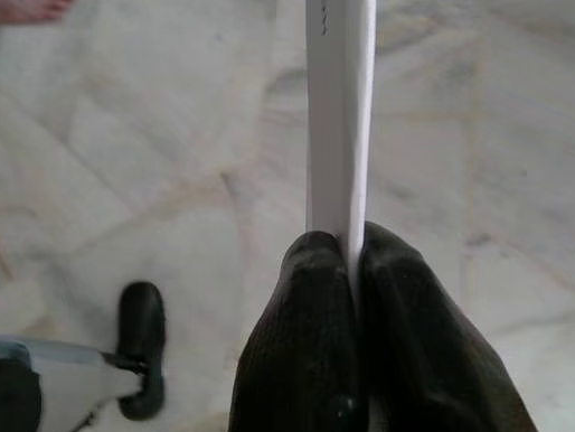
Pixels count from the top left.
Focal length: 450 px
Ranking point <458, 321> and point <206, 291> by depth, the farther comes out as point <206, 291>.
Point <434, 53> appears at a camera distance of 27.3 in.
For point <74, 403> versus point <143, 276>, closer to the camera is point <74, 403>.
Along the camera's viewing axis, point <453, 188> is 25.5 in out.
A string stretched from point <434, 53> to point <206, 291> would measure 19.6 in.
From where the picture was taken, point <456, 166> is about 25.7 in away.
